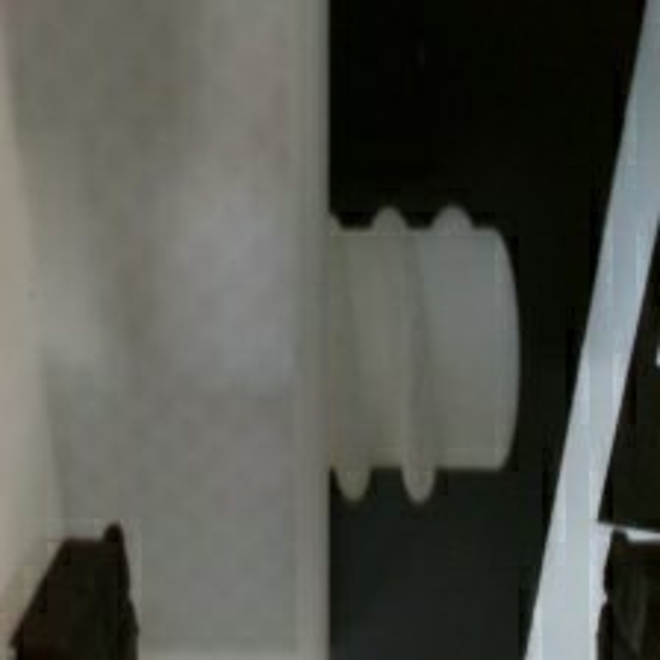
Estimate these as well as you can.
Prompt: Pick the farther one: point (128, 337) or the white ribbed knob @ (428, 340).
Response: point (128, 337)

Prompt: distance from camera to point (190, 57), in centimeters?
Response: 9.1 cm

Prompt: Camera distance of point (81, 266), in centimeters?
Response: 9.9 cm

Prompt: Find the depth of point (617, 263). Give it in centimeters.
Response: 10.2 cm

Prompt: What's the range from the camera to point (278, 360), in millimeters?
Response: 103 mm

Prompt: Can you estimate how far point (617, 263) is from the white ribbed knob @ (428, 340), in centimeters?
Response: 5.8 cm

